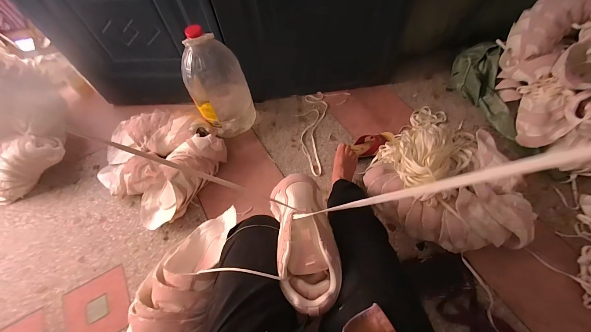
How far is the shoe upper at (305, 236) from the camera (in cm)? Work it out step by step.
Edges: (298, 173), (314, 316)
Real size ≈ 25.8 cm
Apparent size = √((314 − 298)² + (316 − 173)²) = 144 px
Focal length ≈ 260 px
Depth = focal length × real size ÷ apparent size = 260 × 25.8 ÷ 144 = 46.6 cm
